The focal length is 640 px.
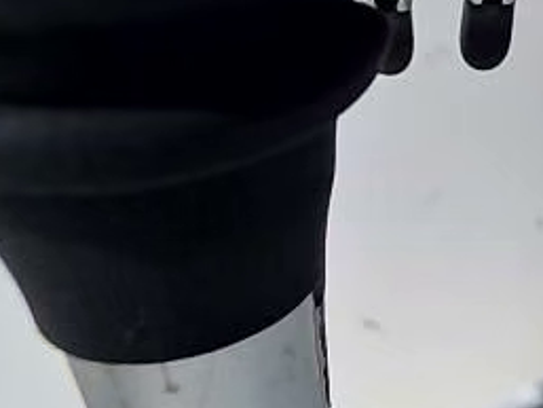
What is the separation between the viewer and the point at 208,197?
0.062 m

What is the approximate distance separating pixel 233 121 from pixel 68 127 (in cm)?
1.3

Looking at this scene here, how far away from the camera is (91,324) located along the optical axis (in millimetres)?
76

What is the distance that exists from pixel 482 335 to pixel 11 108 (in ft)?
1.886

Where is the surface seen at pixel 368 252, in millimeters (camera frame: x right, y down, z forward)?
(90, 44, 583)

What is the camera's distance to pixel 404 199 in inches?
22.52

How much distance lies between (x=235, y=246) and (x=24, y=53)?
2.6cm

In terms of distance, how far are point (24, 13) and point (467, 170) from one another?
54.5 centimetres

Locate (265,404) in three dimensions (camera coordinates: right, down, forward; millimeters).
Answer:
(0, 25, 83)

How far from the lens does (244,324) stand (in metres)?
0.076

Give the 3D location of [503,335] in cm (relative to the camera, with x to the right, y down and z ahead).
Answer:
(21.5, 12.2, 57.0)

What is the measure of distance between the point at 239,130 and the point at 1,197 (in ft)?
0.080

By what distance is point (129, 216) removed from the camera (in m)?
0.064

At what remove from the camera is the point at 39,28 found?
0.051 metres

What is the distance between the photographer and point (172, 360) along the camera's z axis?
0.077 m

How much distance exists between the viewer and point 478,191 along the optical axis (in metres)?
0.560

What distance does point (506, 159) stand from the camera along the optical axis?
1.811 ft
